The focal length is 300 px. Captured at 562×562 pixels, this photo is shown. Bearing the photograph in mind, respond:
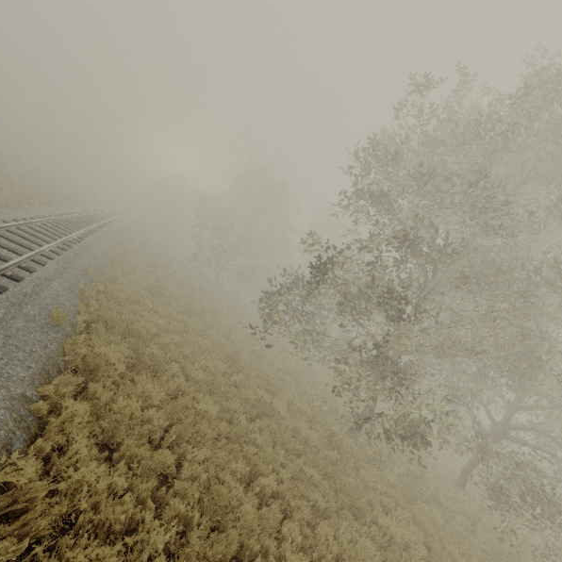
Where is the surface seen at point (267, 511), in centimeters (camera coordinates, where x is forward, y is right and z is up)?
(563, -26, -424)

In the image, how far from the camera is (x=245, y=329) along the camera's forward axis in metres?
21.0

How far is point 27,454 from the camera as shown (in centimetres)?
448

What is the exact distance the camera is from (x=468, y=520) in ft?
36.6

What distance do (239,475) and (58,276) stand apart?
9183 millimetres

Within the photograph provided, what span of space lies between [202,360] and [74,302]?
189 inches

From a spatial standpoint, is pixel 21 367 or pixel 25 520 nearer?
pixel 25 520

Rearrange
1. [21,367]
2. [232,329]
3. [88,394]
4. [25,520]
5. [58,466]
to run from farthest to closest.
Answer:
[232,329]
[88,394]
[21,367]
[58,466]
[25,520]

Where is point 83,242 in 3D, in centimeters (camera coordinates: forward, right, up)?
(1723, -1149, 222)

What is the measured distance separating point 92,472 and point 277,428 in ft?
21.4

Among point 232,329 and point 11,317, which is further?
point 232,329

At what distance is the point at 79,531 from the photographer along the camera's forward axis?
159 inches

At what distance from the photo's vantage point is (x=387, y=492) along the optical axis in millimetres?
10227

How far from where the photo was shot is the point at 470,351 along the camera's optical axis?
8234 millimetres

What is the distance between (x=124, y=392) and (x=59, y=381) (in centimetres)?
124

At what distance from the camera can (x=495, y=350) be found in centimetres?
1205

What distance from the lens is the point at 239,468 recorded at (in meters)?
6.80

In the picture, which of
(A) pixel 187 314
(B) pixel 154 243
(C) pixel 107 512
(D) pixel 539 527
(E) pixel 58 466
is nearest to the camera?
(C) pixel 107 512

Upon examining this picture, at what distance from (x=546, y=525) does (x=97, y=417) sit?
13.3 metres

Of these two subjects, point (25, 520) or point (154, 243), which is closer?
point (25, 520)

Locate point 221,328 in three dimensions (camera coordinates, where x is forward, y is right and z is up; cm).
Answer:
(1820, -364, -287)

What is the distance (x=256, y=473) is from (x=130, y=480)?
3.36m
